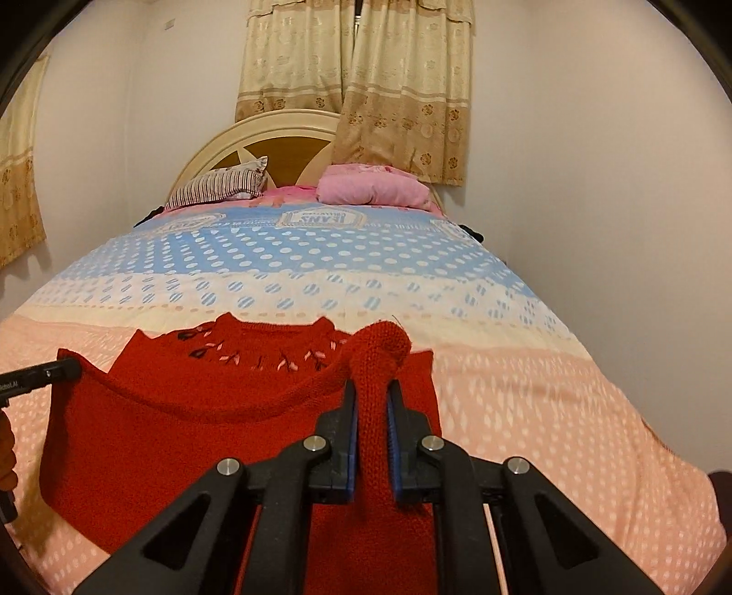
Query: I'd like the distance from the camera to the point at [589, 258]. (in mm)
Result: approx. 1112 mm
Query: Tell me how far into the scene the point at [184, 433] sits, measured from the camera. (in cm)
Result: approx. 20.8 cm
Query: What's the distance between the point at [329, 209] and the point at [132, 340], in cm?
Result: approx. 94.9 cm
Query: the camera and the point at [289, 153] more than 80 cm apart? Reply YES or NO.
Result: YES
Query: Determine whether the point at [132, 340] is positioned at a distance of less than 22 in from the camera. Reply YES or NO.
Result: YES
